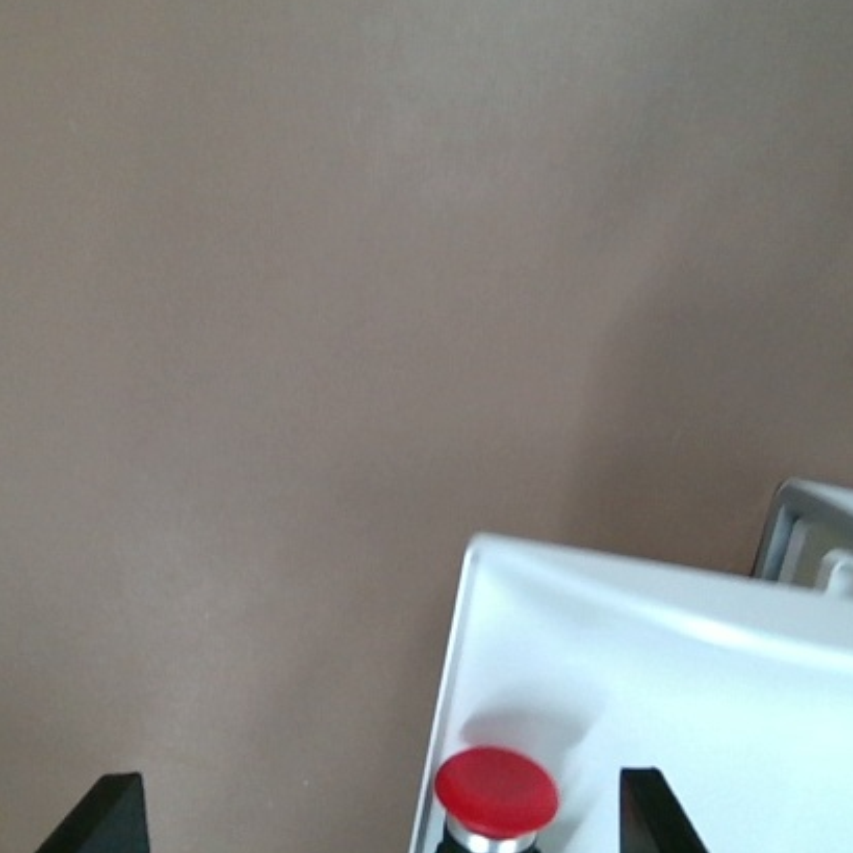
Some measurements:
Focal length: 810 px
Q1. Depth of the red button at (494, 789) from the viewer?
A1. 24.3 cm

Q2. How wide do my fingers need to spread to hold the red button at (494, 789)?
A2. 3.4 cm

